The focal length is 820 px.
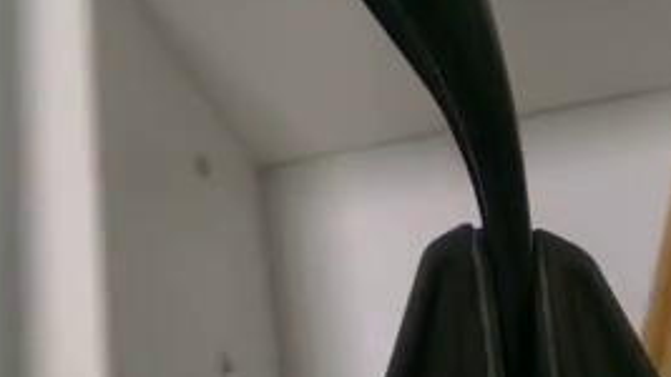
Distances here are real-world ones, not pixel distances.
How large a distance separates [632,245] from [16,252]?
0.654ft

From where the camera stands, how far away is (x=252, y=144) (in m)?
0.291

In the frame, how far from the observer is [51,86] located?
0.638ft

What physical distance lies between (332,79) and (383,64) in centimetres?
1.6

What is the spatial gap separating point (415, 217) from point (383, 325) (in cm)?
4.0

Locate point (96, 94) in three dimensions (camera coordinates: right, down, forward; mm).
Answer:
(-52, -20, 195)

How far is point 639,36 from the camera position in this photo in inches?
10.46

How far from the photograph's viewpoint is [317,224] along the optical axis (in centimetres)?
29.7

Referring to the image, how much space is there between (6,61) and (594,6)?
0.163m

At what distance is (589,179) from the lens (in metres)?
0.294

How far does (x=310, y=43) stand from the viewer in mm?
249

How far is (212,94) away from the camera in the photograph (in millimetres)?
264

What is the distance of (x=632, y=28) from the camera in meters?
0.261

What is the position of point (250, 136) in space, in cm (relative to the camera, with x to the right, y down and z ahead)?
(-2.8, -1.7, 28.7)

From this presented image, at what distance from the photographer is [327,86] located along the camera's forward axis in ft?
0.879

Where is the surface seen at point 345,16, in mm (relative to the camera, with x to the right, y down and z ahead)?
(4, -48, 240)

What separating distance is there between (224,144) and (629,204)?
143 mm

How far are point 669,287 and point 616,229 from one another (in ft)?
0.091
